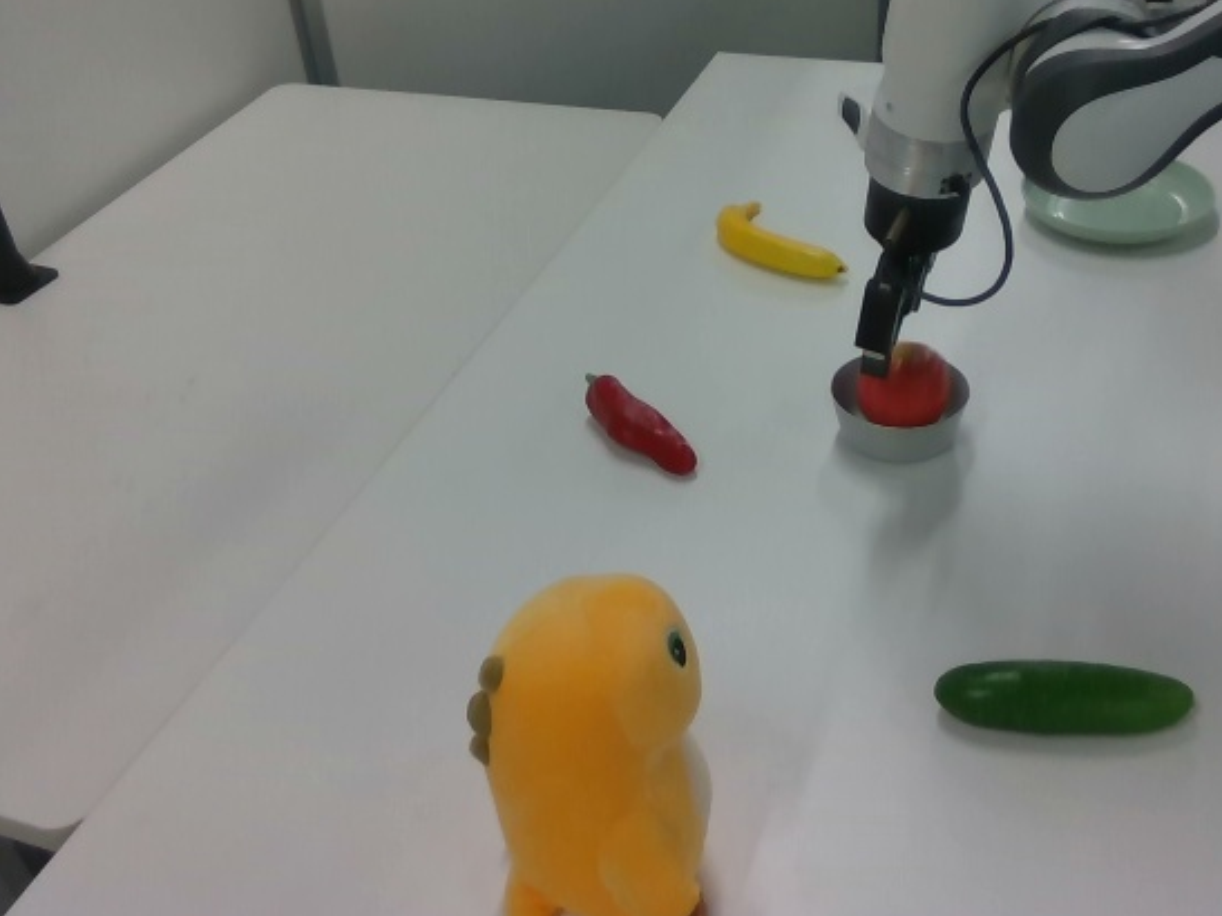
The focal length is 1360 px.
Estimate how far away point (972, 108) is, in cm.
92.3
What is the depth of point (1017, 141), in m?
0.863
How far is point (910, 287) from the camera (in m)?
1.042
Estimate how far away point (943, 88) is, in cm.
90.5
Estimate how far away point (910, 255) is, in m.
1.013
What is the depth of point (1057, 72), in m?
0.834
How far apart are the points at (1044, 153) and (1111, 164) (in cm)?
4.0
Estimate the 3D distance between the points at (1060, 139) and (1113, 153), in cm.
3.3
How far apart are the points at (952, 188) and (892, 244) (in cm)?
6.7
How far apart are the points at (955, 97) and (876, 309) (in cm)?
17.6
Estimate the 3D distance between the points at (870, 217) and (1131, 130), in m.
0.236
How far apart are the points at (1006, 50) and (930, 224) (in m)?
0.140
